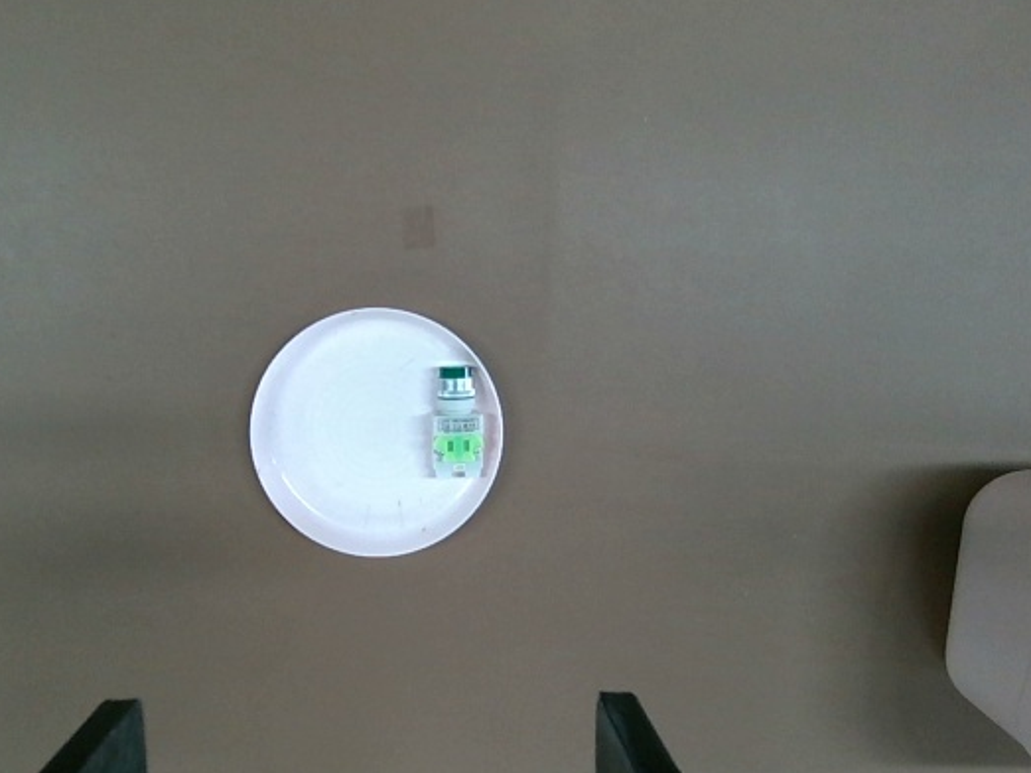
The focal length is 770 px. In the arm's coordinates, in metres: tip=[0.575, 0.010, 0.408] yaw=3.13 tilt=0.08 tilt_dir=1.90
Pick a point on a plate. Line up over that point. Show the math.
Plate: pixel (345, 395)
Where the gripper would land: (396, 416)
Error right in the picture: about -0.037 m
Error up in the picture: about 0.018 m
Picture right, in the arm's axes = (cos(yaw), sin(yaw)) = (cos(3.13), sin(3.13)) = (-1.000, 0.012)
Picture up, in the arm's axes = (-sin(yaw), cos(yaw)) = (-0.012, -1.000)
Move = error right * picture right + error up * picture up = -0.037 * (-1.000, 0.012) + 0.018 * (-0.012, -1.000) = (0.037, -0.018) m
Goal = tip + move = (0.575, 0.010) + (0.037, -0.018) = (0.612, -0.008) m
Distance to move = sqrt(0.037^2 + (-0.018)^2) = 0.041 m
Lined up before moving (within 0.02 m)? 0.041 >= 0.02, so no
